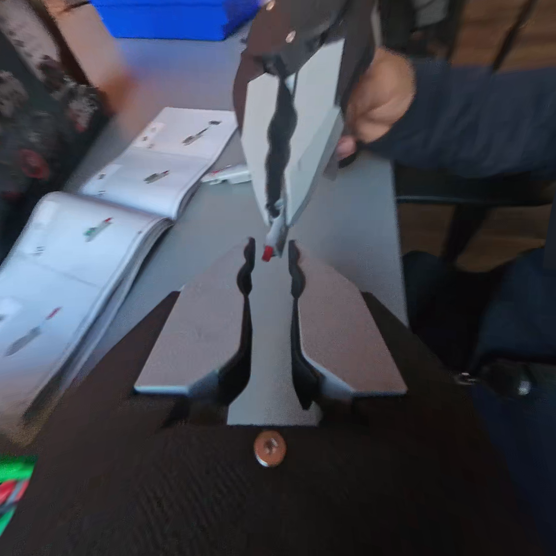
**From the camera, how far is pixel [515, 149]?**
About 284 mm.

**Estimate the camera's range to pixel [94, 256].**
About 226 mm.

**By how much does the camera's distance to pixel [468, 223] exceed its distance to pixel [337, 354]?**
About 360 mm.

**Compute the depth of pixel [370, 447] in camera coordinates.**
About 52 mm.

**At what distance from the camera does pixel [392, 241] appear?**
About 232 mm.

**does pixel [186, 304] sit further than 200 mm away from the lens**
No.

